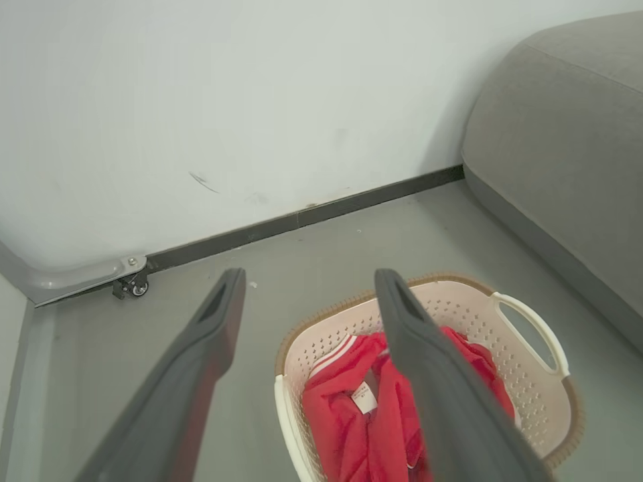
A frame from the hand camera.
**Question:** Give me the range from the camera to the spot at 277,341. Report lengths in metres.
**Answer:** 0.532 metres

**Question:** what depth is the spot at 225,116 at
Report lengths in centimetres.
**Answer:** 50.9 centimetres

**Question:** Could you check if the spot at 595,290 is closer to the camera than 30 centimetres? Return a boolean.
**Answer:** false

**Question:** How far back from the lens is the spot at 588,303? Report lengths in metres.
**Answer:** 0.538 metres

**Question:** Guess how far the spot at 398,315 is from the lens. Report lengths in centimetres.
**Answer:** 8.5 centimetres

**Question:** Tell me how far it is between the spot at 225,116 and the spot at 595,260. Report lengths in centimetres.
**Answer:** 58.5 centimetres

